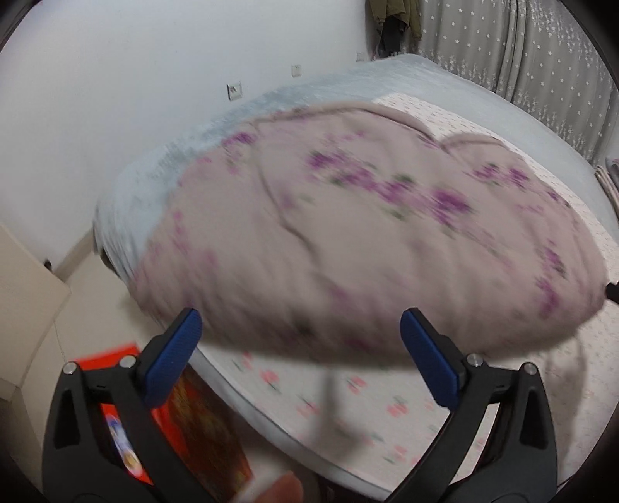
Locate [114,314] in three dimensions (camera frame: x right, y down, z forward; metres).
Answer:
(-0.701, 0.252, 0.683)

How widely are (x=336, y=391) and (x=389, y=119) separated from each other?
1.047 ft

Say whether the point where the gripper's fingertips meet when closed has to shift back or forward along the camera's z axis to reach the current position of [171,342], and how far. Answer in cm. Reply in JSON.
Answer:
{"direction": "back", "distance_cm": 5.1}

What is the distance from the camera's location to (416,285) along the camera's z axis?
0.451 feet

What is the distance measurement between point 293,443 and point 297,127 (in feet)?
1.142

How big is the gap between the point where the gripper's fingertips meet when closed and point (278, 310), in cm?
2.4

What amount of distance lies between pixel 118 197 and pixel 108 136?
2.163ft

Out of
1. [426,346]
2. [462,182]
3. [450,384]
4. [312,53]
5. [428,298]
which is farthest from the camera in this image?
[312,53]

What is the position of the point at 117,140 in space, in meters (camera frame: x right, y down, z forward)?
(-0.713, -0.420, 0.667)

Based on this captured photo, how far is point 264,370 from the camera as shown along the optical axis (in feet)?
0.628

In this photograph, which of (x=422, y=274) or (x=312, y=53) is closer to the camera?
(x=422, y=274)

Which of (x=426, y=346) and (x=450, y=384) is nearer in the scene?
(x=450, y=384)

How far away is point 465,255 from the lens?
13.9 cm

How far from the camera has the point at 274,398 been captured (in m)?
0.176

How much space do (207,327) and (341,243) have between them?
0.395 feet

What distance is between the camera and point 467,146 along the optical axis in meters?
0.268

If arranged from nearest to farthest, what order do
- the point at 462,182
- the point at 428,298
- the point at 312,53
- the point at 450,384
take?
the point at 450,384, the point at 428,298, the point at 462,182, the point at 312,53

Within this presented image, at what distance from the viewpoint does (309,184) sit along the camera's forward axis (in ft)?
0.657

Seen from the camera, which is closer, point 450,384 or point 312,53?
point 450,384

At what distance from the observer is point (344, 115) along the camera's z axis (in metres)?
0.276

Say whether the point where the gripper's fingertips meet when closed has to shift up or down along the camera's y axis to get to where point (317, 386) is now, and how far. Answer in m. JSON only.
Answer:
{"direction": "down", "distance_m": 0.085}

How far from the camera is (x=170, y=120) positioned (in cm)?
81.0

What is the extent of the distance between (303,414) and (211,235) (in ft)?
0.539

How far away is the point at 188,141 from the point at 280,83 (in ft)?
3.636

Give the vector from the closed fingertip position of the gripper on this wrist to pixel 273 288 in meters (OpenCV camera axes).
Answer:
(-0.016, -0.009, 0.020)

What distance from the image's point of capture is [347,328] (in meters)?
0.145

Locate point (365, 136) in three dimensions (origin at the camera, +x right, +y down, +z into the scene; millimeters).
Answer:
(75, -128, 248)
